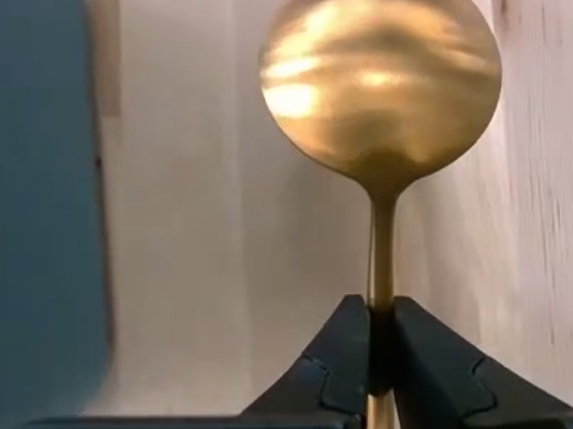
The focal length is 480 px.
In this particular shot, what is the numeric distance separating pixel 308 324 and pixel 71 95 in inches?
4.24

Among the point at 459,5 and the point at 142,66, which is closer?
the point at 459,5

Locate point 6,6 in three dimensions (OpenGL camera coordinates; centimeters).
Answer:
(-7.2, 5.4, -13.4)

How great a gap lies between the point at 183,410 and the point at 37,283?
6.8cm

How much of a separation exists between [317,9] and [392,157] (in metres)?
0.035

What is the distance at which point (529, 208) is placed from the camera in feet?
0.485

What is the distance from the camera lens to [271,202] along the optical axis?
167mm

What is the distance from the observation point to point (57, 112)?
6.01 inches

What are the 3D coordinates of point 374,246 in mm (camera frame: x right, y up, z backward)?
(18, -7, -98)

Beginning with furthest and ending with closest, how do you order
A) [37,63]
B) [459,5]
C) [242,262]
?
[242,262] → [37,63] → [459,5]

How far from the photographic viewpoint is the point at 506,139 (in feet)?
0.498

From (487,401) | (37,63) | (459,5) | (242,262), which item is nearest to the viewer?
(487,401)

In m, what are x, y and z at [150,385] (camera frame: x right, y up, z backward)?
(-0.047, -0.060, -0.169)

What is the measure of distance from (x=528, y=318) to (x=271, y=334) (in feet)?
0.279

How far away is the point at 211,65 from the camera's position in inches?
7.00

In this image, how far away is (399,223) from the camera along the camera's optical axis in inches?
6.16

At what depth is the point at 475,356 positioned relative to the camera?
2.78 inches

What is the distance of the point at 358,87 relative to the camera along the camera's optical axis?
0.312 ft

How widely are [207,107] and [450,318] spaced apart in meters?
0.112

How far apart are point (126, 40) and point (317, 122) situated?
0.392ft

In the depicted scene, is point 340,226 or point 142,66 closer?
point 340,226

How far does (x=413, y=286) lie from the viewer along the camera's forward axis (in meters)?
0.153

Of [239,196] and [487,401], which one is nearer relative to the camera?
[487,401]
